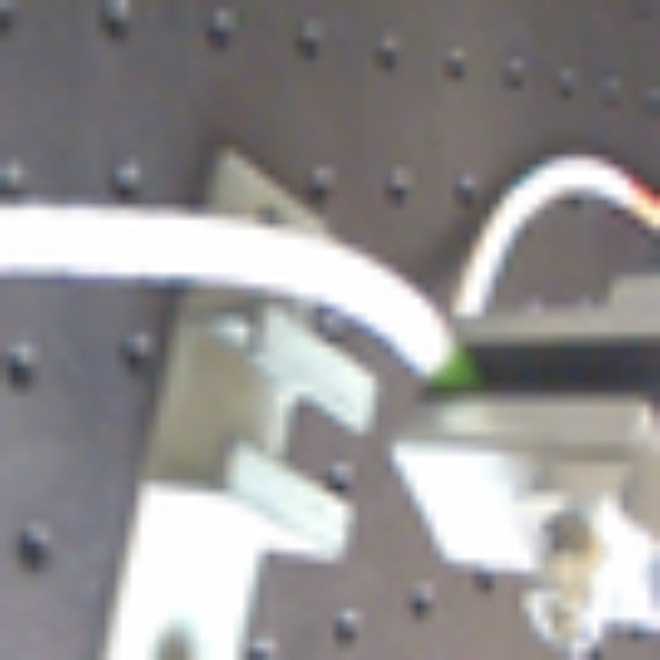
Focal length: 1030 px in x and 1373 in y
The clip seen at (241, 497) vs pixel (192, 54), which is nearer the lens?
A: the clip seen at (241, 497)
B: pixel (192, 54)
A
Pixel (517, 113) or pixel (211, 142), farther from camera?
A: pixel (517, 113)
B: pixel (211, 142)
A
Can you tell me which is farther away, pixel (24, 556) or pixel (389, 54)?
A: pixel (389, 54)
B: pixel (24, 556)
A
Which is farther from the spot the photo was taken from, pixel (655, 211) or pixel (123, 4)?
A: pixel (655, 211)
B: pixel (123, 4)
A
need distance the clip seen at (241, 497) to pixel (192, 54)
A: 72 mm
B: 114 mm
A
